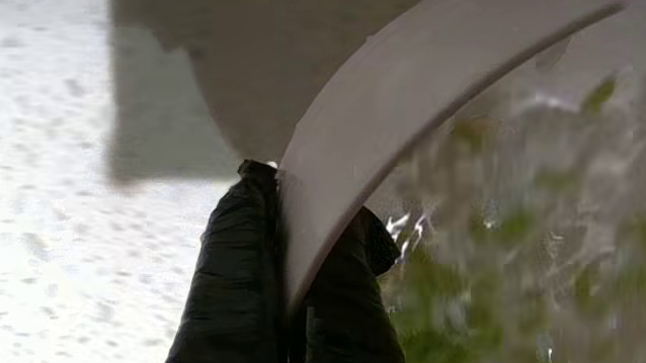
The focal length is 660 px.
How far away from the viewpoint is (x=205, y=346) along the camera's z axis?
0.089 meters

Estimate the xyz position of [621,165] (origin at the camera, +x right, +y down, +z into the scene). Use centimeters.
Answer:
(6.9, -0.3, 16.9)

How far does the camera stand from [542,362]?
18.2cm

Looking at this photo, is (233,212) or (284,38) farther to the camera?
(284,38)

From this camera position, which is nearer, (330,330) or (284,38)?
(330,330)

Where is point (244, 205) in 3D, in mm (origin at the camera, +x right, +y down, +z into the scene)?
(-15, 4, 122)

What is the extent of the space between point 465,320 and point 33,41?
13.2cm

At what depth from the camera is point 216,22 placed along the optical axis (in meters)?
0.165

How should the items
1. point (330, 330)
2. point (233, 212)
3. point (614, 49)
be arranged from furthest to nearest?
point (614, 49)
point (233, 212)
point (330, 330)

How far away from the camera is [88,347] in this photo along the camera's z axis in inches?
8.08

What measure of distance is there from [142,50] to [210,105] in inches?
0.90

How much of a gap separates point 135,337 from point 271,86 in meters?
0.094

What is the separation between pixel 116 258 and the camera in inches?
7.55

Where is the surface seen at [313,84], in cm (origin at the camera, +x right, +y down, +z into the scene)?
(-0.3, -2.6, 17.9)

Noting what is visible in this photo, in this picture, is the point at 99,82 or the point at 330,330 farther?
the point at 99,82

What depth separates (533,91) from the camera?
15.9 centimetres

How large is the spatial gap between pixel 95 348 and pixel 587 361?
0.478 feet

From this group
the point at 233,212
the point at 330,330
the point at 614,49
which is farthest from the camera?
the point at 614,49

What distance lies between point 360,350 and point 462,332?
94 millimetres

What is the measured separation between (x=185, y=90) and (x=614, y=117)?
0.102m

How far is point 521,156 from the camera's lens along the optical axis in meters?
0.167

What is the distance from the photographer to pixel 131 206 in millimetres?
185

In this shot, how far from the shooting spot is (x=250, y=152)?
18.4 cm
